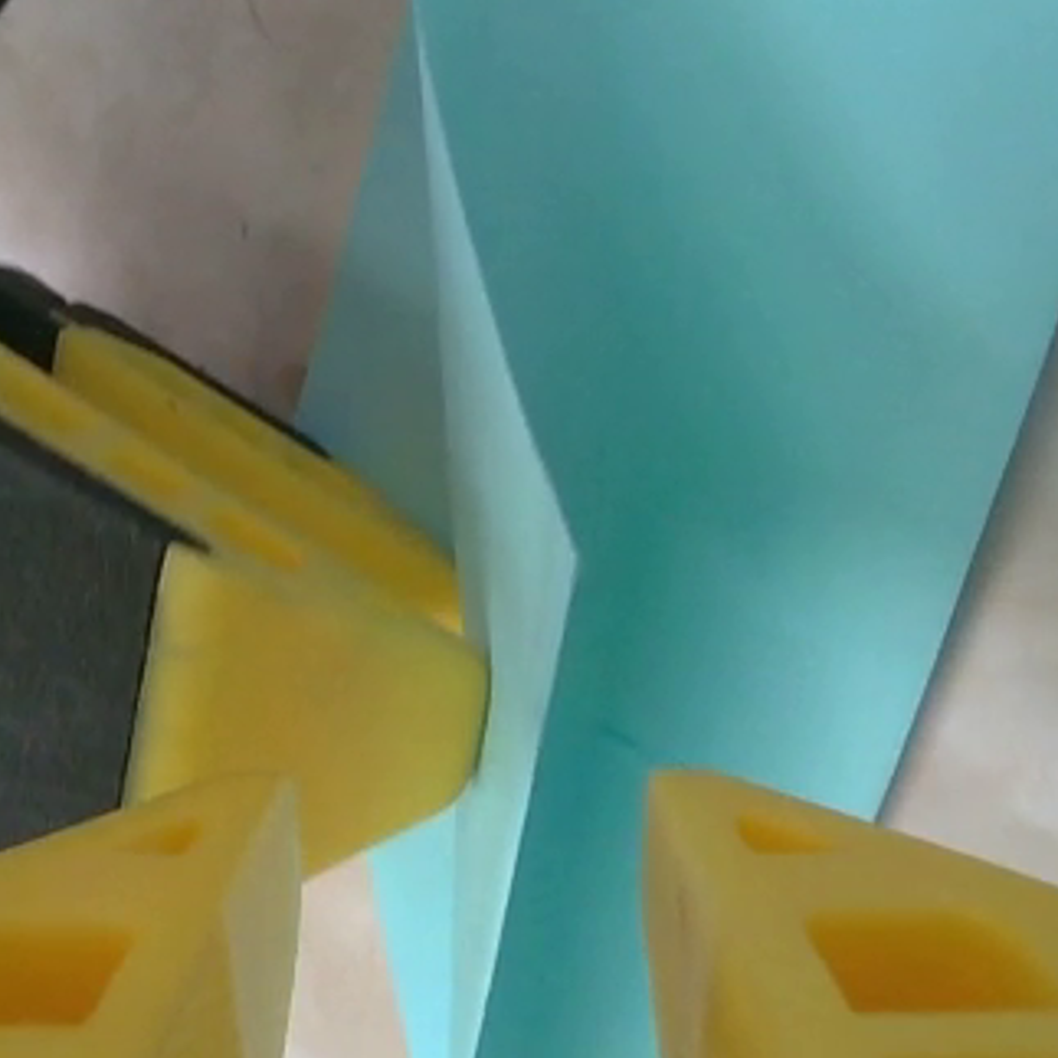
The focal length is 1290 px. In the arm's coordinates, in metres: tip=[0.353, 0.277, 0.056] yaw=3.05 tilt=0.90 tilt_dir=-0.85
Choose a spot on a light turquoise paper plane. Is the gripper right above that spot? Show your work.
Light turquoise paper plane: at (751, 126)
Where the gripper would land: (774, 742)
Offset right in the picture ≈ 0.001 m
Offset up in the picture ≈ 0.060 m
Picture right, in the arm's axes = (cos(yaw), sin(yaw)) = (cos(3.05), sin(3.05)) = (-0.996, 0.091)
Picture up, in the arm's axes = (-sin(yaw), cos(yaw)) = (-0.091, -0.996)
Move = offset right · picture right + offset up · picture up = 0.001 · (-0.996, 0.091) + 0.060 · (-0.091, -0.996) = (-0.006, -0.060) m
New position = tip + move = (0.353, 0.277) + (-0.006, -0.060) = (0.347, 0.217) m
Distance to move = √((-0.006)² + (-0.060)²) = 0.060 m
Lined up (within 0.02 m)? 0.060 ≥ 0.02, so no
